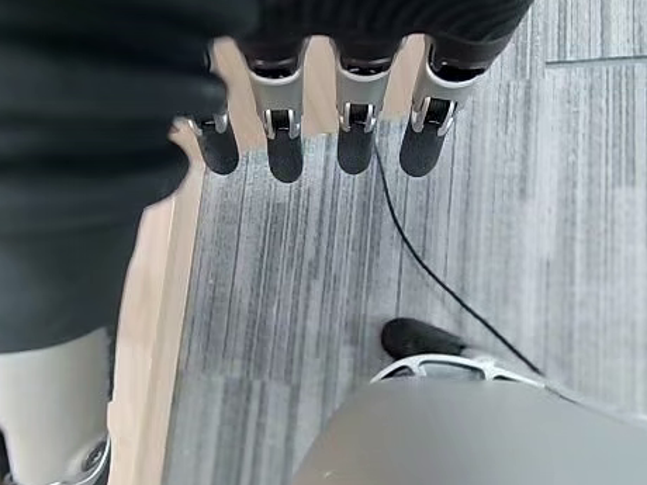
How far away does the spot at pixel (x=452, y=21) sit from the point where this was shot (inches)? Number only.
3.3

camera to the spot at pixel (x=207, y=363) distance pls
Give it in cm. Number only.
68.2

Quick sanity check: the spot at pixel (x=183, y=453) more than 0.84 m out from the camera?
no

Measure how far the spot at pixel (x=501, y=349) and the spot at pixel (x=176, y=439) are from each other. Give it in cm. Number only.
49.4

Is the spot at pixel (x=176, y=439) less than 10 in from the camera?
no

